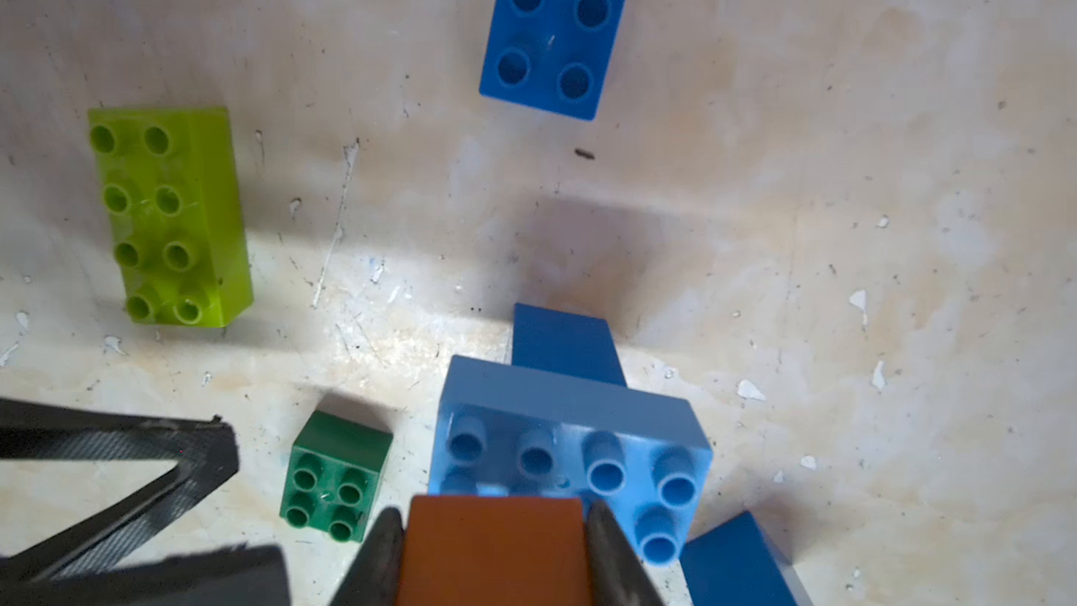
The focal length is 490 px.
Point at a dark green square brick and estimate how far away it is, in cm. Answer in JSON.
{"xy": [341, 450], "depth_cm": 17.4}
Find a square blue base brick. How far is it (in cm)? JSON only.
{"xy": [556, 20], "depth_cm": 12.5}
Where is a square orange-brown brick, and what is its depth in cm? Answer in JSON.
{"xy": [497, 582], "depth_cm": 7.8}
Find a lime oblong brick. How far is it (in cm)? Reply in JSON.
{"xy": [165, 164], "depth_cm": 14.3}
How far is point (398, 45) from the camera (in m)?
0.148
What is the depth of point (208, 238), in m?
0.150
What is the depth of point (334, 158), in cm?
15.9
